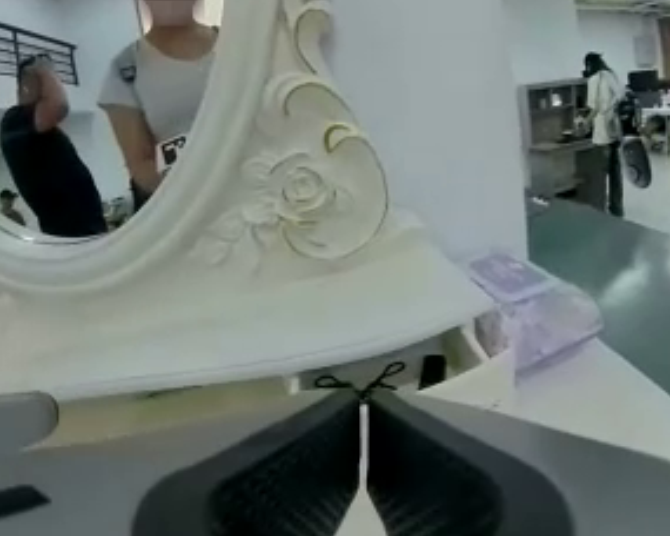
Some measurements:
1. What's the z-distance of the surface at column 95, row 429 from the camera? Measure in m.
It's about 0.358 m away.
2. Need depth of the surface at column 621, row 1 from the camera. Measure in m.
The camera is 2.733 m from the surface at column 621, row 1.
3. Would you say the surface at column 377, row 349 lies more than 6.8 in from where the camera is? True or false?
true
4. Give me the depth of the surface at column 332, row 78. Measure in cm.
About 31.1 cm.
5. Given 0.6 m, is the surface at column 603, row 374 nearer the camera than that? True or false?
true
